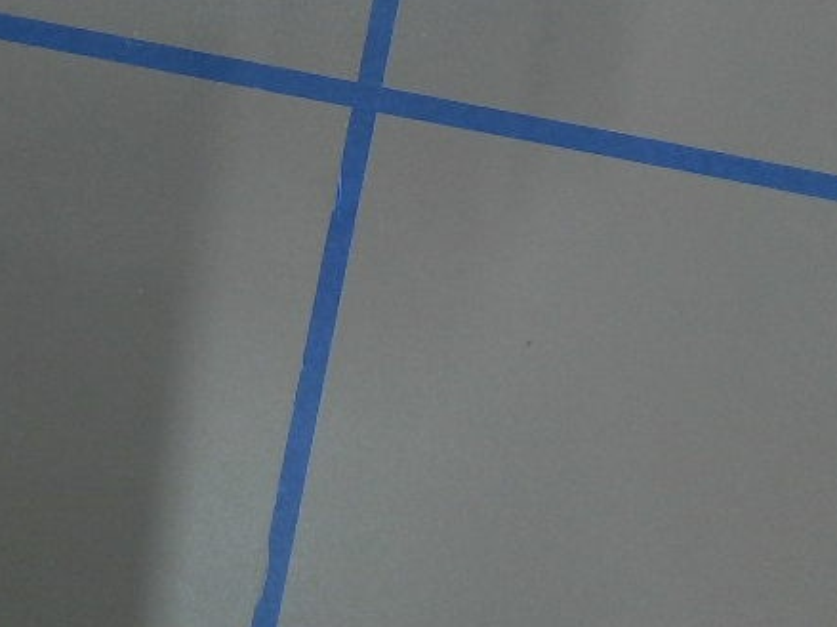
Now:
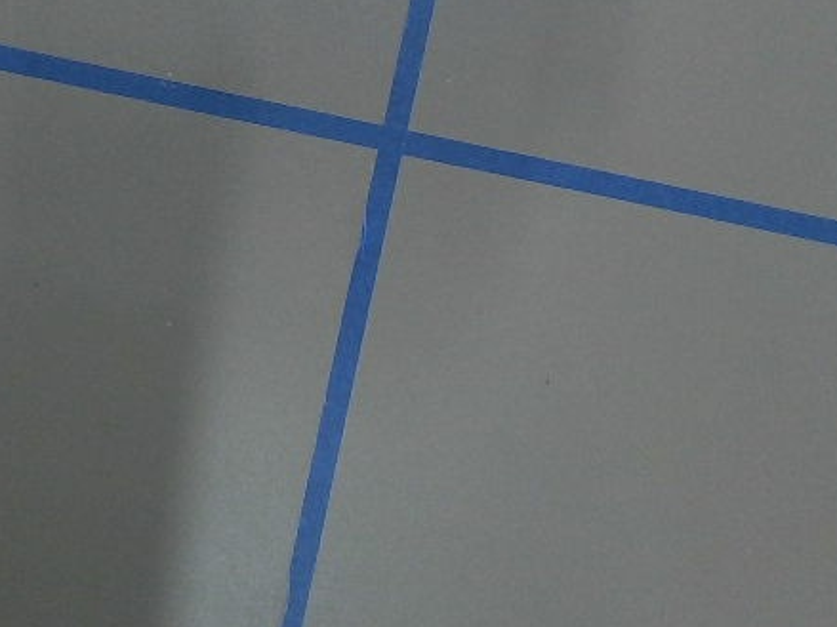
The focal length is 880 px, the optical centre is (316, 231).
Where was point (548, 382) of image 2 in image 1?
[529, 342]
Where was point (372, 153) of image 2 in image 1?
[346, 111]
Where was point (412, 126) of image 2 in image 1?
[386, 83]
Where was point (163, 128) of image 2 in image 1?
[130, 89]
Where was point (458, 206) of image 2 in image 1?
[435, 165]
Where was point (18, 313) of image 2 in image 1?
out of view
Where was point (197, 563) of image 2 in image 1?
[175, 533]
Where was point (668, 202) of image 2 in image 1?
[650, 157]
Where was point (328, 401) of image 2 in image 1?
[306, 366]
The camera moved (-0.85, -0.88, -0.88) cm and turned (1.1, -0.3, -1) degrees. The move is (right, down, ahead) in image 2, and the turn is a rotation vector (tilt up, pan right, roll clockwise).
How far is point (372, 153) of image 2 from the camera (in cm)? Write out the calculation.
In image 1: (346, 111)
Lens distortion: small
Without the rotation = (346, 111) rotated by (-1.1, 0.3, 1) degrees = (352, 129)
Parallax in y = 129 − 153 = -24 px
Pixels from centre = 129 − 231 = -102 px
Depth = (focal length × move down − pixels from centre × move ahead) ÷ parallax = (880 × (-0.88) − (-102) × (-0.88)) ÷ (-24) = (-774.4 − 89.76) ÷ (-24) = -864.16 ÷ (-24) = 36.0 cm
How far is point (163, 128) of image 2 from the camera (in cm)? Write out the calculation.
In image 1: (130, 89)
Lens distortion: small
Without the rotation = (130, 89) rotated by (-1.1, 0.3, 1) degrees = (138, 103)
Parallax in x = 138 − 163 = -25 px
Pixels from centre = 138 − 316 = -178 px
Depth = (focal length × move right − pixels from centre × move ahead) ÷ parallax = (880 × (-0.85) − (-178) × (-0.88)) ÷ (-25) = (-748 − 156.64) ÷ (-25) = -904.64 ÷ (-25) = 36.2 cm
